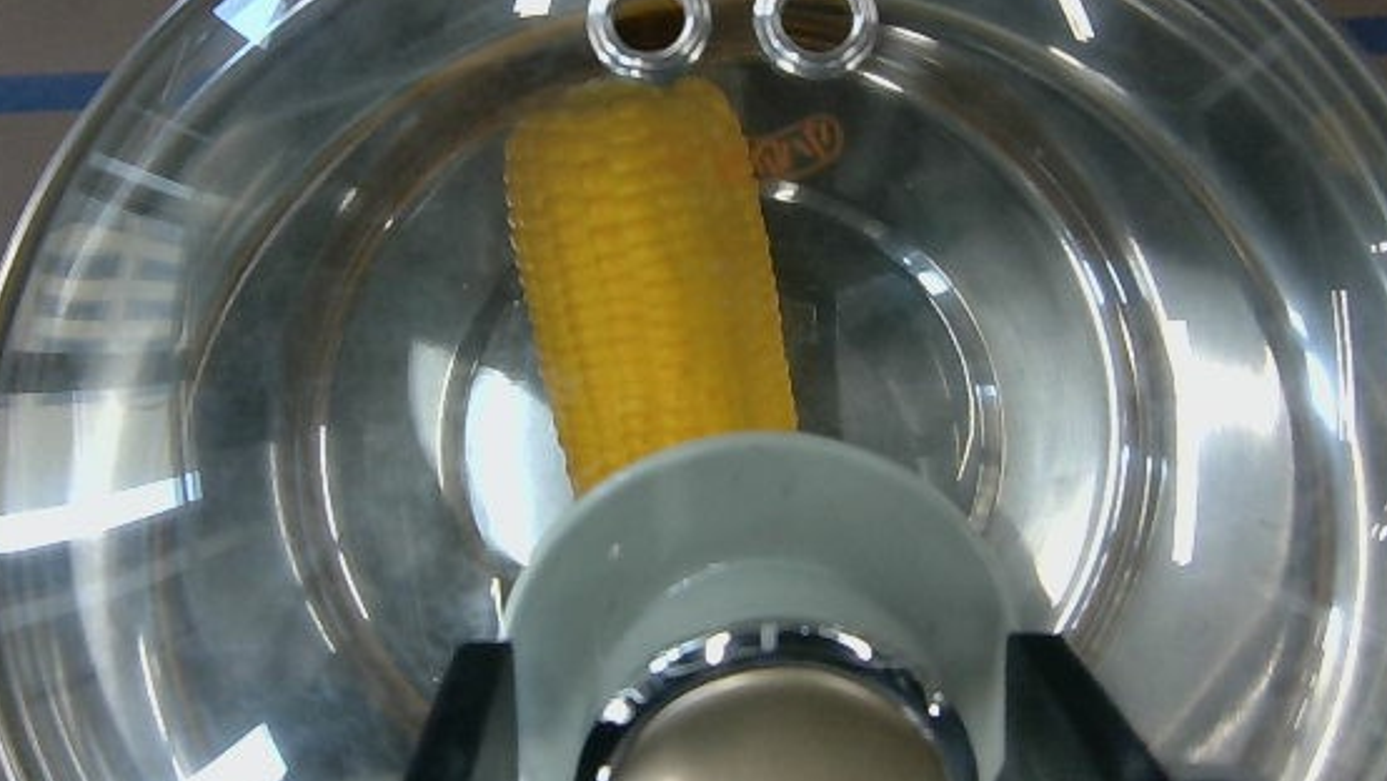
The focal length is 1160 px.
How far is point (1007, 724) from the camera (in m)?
0.152
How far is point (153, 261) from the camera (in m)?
0.193
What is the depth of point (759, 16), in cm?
19.8
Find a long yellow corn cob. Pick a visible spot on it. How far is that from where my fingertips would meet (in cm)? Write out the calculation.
Where the fingertips would meet: pixel (757, 687), depth ~ 16.0 cm
Long yellow corn cob: pixel (632, 191), depth ~ 21.9 cm
Forward = object depth - fingertip depth = 21.9 - 16.0 = 5.9 cm
Right of the fingertips ~ -2.0 cm
Down from the fingertips ~ -7.2 cm
Total distance = sqrt(forward**2 + right**2 + down**2) = sqrt(5.9**2 + (-2.0)**2 + (-7.2)**2) = 9.5 cm
